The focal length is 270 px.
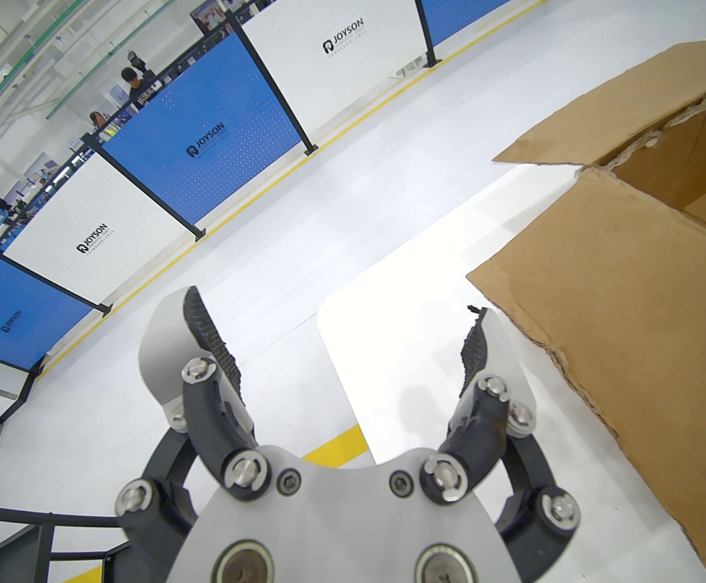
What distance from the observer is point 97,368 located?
6.974 ft

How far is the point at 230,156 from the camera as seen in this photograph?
2351 millimetres

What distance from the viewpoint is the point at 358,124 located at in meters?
2.446

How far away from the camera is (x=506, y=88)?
5.821ft

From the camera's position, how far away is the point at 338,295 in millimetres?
450

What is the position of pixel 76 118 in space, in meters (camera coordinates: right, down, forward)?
(-5.502, -3.456, 4.652)

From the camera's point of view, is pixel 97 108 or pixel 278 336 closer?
pixel 278 336

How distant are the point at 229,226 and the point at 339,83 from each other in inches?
63.61

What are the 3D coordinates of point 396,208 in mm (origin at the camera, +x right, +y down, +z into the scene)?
(259, -490, 1602)

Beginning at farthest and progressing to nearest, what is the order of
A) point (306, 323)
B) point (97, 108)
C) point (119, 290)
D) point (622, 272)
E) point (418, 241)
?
point (97, 108) → point (119, 290) → point (306, 323) → point (418, 241) → point (622, 272)

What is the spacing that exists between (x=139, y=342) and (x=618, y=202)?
8.930 ft

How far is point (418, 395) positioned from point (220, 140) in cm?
270.4

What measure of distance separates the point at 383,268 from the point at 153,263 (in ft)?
10.273

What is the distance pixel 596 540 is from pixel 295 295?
1492 millimetres

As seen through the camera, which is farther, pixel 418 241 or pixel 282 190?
pixel 282 190

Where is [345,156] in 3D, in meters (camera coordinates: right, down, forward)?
(-0.062, -1.113, 2.209)

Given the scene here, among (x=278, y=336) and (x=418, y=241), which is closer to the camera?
(x=418, y=241)

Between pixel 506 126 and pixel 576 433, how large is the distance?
6.187ft

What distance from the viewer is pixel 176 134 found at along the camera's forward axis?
2.098 metres

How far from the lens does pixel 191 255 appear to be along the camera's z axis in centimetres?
246.6

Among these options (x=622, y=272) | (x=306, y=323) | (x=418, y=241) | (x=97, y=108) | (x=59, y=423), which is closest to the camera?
(x=622, y=272)

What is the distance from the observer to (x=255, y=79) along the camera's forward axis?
2.085m

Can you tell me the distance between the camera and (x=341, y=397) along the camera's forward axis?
114.7 centimetres
